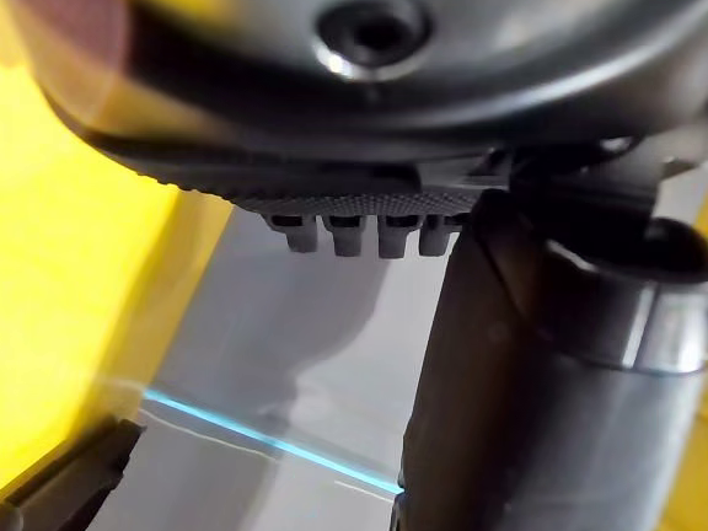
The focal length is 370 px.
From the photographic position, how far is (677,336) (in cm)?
4.0

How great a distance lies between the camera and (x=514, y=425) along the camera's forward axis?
1.84 inches

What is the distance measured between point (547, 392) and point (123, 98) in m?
0.065

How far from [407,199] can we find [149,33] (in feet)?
0.162

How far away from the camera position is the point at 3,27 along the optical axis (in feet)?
0.428

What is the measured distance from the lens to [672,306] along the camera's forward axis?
4.0cm

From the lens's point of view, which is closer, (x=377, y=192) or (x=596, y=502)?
(x=596, y=502)

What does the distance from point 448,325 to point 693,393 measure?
3.3 centimetres

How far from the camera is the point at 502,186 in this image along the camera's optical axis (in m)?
0.062

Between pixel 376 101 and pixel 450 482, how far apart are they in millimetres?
57

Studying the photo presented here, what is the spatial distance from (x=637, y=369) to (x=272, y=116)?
5.3cm

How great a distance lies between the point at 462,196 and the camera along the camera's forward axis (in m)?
0.073

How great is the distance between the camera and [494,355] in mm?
49

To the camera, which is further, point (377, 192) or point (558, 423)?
point (377, 192)

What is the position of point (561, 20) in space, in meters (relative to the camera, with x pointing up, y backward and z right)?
(0.026, -0.039, 0.022)

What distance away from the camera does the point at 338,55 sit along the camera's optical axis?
4.4 centimetres

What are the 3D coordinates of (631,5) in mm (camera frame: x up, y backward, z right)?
(27, -38, 29)

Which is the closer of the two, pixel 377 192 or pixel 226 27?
pixel 226 27

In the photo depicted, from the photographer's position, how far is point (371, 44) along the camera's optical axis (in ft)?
0.142

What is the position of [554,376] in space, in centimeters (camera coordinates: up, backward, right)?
(-1.3, -4.3, 2.4)
